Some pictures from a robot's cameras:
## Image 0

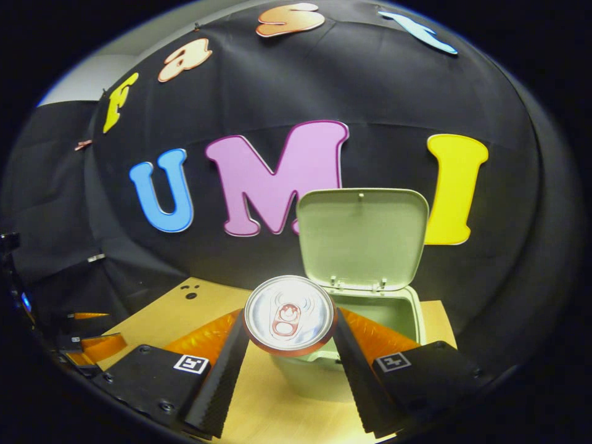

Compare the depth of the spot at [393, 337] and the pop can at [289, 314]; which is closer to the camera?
Comparing how far the spot at [393, 337] and the pop can at [289, 314] are from the camera, the nearer is the spot at [393, 337].
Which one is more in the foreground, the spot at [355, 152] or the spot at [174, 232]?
Between the spot at [355, 152] and the spot at [174, 232], the one that comes first in depth is the spot at [355, 152].
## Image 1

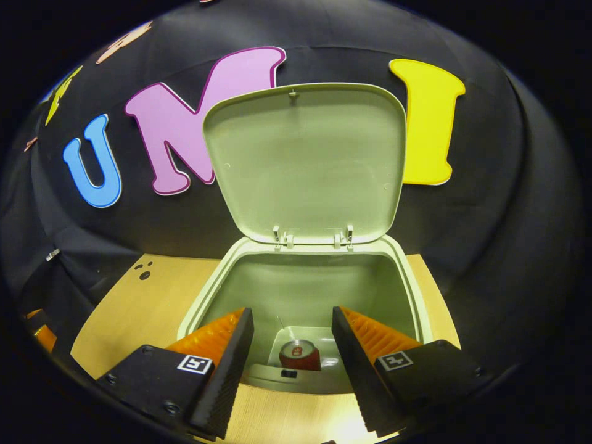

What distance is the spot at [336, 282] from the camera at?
Measured from the camera, the spot at [336, 282] is 303 millimeters away.
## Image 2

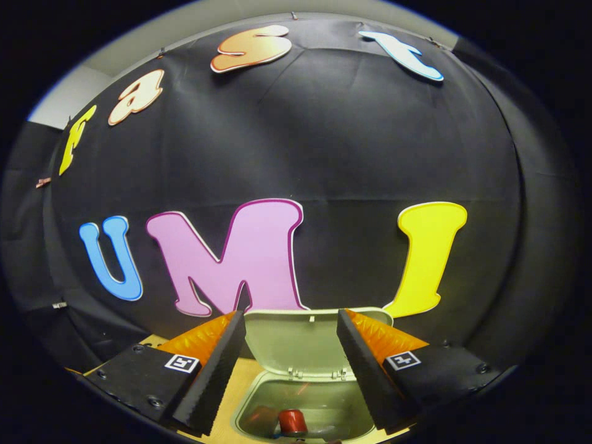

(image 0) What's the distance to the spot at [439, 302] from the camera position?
Looking through the camera, the spot at [439, 302] is about 533 millimeters away.
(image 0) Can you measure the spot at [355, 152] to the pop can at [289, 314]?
From the spot at [355, 152] to the pop can at [289, 314] it is 371 millimeters.
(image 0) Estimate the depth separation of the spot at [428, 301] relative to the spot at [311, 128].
The front-to-back separation from the spot at [311, 128] back to the spot at [428, 301] is 168 millimeters.
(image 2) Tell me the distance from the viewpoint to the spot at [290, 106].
Relative to the camera, the spot at [290, 106] sits at a depth of 304 millimeters.
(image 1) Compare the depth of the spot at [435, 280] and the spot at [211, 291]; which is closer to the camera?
Comparing the spot at [435, 280] with the spot at [211, 291], the nearer to the camera is the spot at [211, 291].
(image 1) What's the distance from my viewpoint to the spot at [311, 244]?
The distance from the camera to the spot at [311, 244] comes out to 259 millimeters.
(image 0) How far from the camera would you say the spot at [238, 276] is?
The distance from the camera to the spot at [238, 276] comes out to 700 millimeters.
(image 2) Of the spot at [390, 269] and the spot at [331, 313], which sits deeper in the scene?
Between the spot at [331, 313] and the spot at [390, 269], the one that lies farther from the camera is the spot at [390, 269].
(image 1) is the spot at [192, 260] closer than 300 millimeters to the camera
no
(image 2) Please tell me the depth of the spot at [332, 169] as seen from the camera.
Looking through the camera, the spot at [332, 169] is about 317 millimeters away.
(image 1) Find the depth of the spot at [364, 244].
The spot at [364, 244] has a depth from the camera of 242 millimeters.
